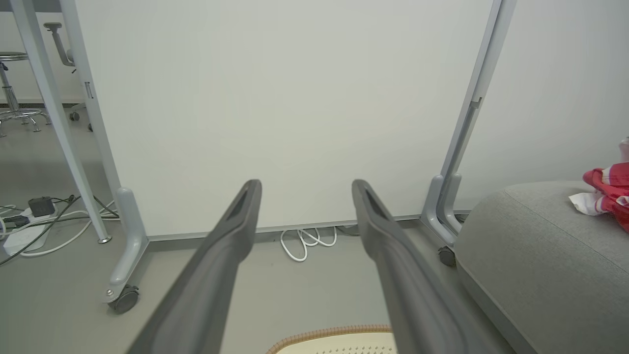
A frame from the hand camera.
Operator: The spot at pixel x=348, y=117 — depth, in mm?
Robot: 659 mm
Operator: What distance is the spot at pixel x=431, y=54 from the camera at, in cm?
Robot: 62.9 cm
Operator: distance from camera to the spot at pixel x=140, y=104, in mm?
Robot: 545 mm
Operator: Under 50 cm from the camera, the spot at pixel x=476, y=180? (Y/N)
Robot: N
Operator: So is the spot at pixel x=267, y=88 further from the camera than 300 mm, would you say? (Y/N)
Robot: Y
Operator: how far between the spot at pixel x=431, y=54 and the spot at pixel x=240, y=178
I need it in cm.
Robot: 61.4 cm
